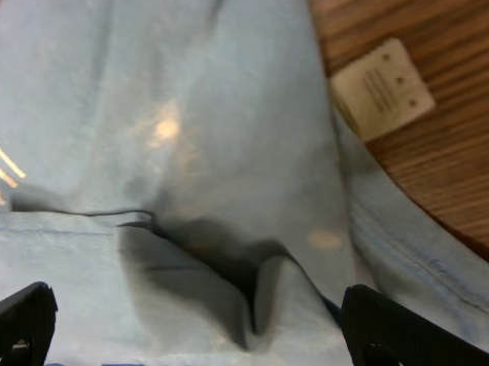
Question: If a tool sits on the left side of the white tag at (382,95) in the camera's view and pushes it sideways, will the white tag at (382,95) move away from the gripper?
Answer: yes

Question: Would swinging the camera right bring the grey garment at (149,102) closer to the middle of the image?
Answer: no

